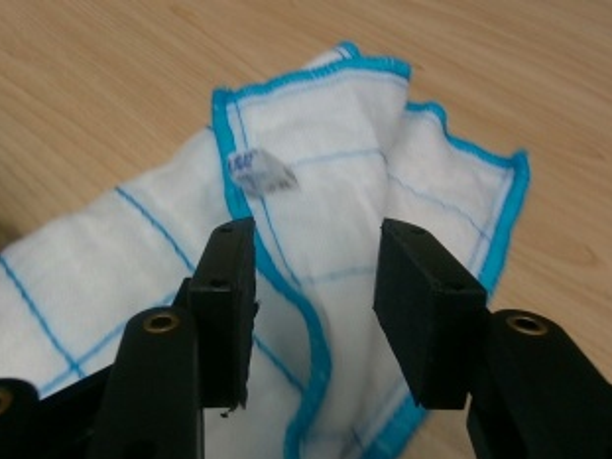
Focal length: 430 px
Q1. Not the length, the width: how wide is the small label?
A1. I'd estimate 19mm.

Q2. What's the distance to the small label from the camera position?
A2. Maybe 146mm.

